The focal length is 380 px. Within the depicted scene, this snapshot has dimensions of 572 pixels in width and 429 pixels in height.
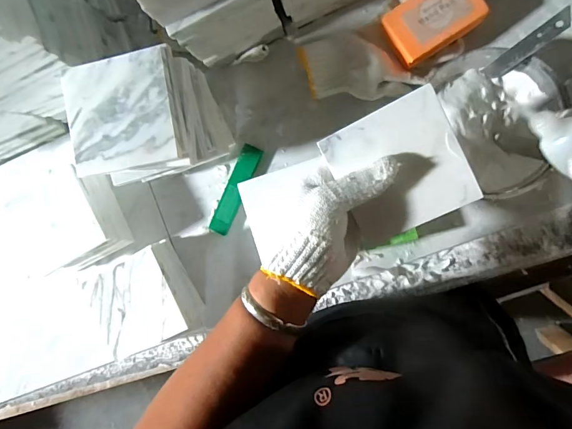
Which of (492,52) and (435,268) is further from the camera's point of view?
(435,268)

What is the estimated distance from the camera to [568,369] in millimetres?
588

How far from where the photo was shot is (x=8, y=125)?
0.456 metres

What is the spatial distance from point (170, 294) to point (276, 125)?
233mm

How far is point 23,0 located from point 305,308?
0.369 meters

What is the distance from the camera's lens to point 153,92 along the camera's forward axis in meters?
0.340

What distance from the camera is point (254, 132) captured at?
18.33 inches

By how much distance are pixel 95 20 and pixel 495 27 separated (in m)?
0.452

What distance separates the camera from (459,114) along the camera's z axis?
1.275 feet

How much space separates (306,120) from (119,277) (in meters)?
0.285

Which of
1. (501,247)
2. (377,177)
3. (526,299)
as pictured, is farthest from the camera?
(526,299)

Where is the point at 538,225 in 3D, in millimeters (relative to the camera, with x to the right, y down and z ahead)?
(282, 12, 422)

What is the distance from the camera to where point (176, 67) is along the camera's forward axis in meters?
0.352

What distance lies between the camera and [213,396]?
0.995ft

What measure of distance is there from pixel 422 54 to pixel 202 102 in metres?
0.243

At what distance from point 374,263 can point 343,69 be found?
0.223m

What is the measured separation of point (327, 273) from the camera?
1.022 ft

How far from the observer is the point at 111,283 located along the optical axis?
44.4 cm

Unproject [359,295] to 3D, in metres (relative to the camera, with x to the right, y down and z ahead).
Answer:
(0.089, 0.099, 0.464)

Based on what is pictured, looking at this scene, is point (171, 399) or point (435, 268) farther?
point (435, 268)

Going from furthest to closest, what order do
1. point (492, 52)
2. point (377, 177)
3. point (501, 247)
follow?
point (501, 247)
point (492, 52)
point (377, 177)

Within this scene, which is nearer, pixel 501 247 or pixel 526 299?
pixel 501 247

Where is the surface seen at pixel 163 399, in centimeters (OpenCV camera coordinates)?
(-10.2, 15.5, 32.3)
